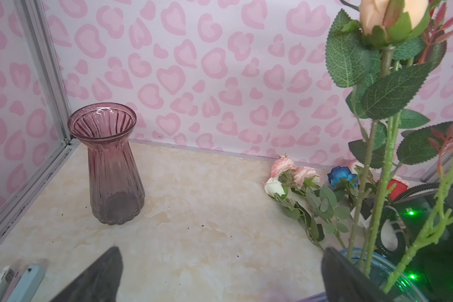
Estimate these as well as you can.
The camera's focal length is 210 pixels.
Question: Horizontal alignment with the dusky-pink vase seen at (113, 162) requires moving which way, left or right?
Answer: Aligning the TCP with the dusky-pink vase seen at (113, 162) requires a shift to the left.

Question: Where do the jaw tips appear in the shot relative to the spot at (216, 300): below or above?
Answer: The jaw tips appear above the spot at (216, 300) in the shot.

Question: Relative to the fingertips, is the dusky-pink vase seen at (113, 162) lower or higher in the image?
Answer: In the image, the dusky-pink vase seen at (113, 162) appears higher than the fingertips.

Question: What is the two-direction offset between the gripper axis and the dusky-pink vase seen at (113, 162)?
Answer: To center the dusky-pink vase seen at (113, 162) on the tool axis, the gripper moves 6.9 in to the left and 4.2 in down.

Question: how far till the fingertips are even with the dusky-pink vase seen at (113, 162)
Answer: In the pointing direction, the distance still to close between the jaws and the dusky-pink vase seen at (113, 162) is 9.6 in.

